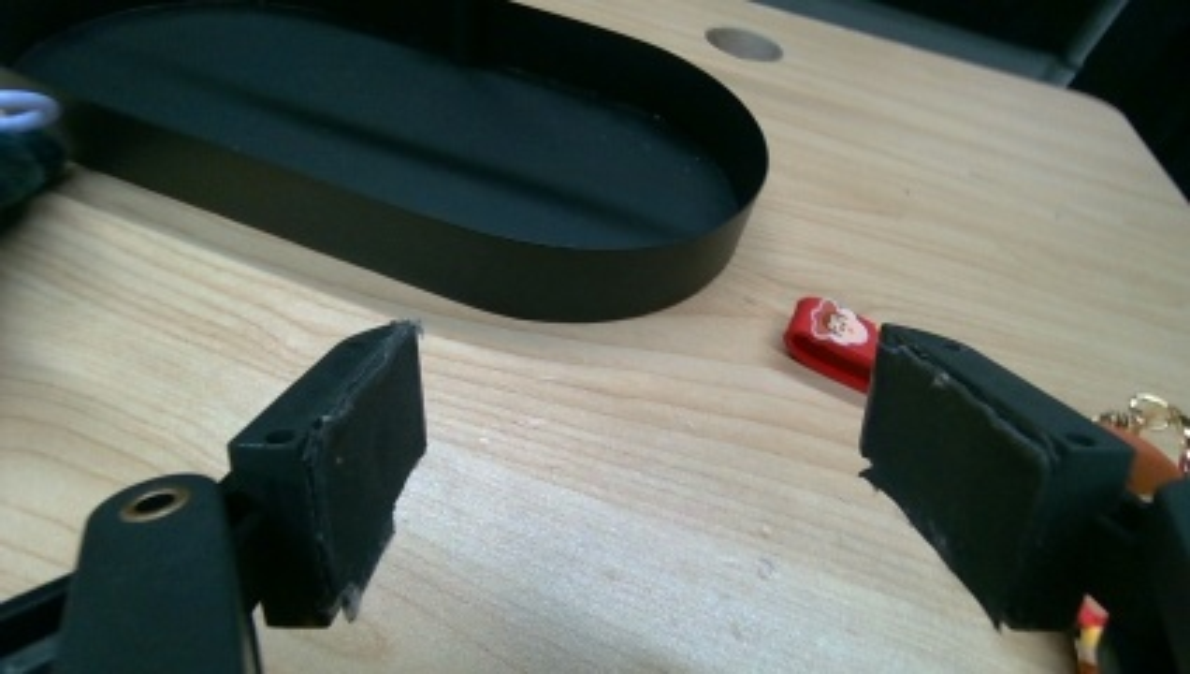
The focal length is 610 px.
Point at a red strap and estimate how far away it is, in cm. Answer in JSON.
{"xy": [832, 335], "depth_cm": 18.4}
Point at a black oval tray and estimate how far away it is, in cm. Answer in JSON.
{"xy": [472, 144], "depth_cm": 24.3}
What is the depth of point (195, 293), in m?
0.173
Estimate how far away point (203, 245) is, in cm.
18.6
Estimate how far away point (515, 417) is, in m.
0.162
